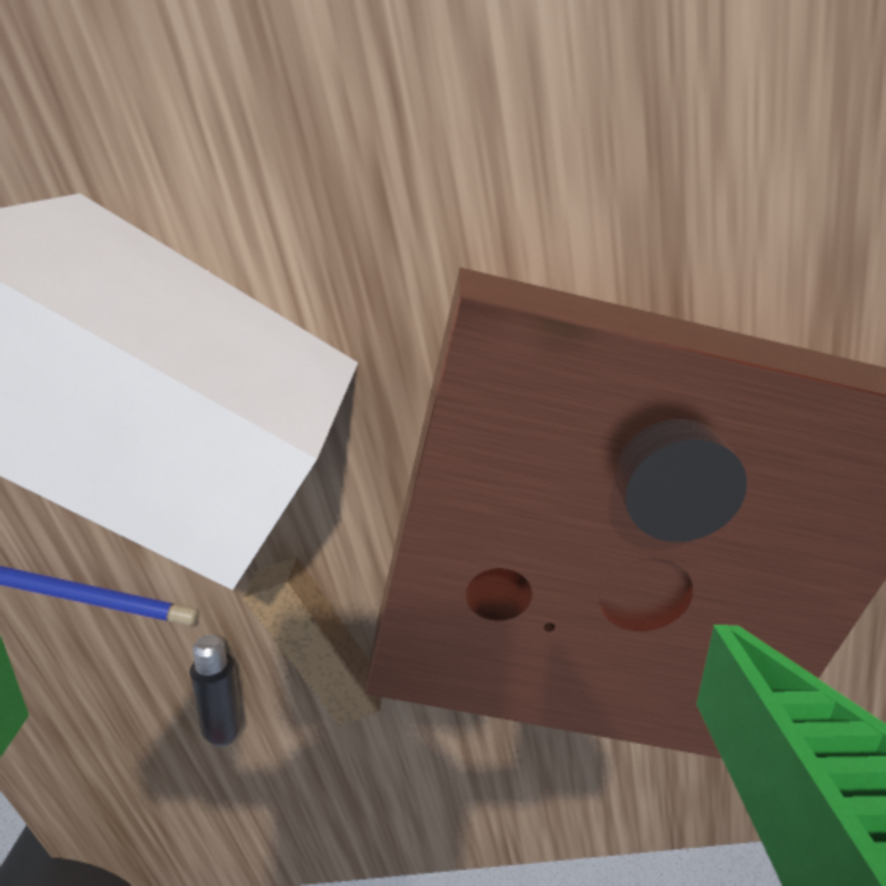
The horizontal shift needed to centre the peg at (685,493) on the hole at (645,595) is 1.9 inches.
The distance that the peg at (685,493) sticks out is 0.5 inches.
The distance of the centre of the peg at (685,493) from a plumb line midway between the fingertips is 3.1 inches.
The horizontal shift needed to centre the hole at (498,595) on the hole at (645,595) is 1.9 inches.
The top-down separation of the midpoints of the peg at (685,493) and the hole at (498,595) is 2.7 inches.
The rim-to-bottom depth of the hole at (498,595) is 0.7 inches.
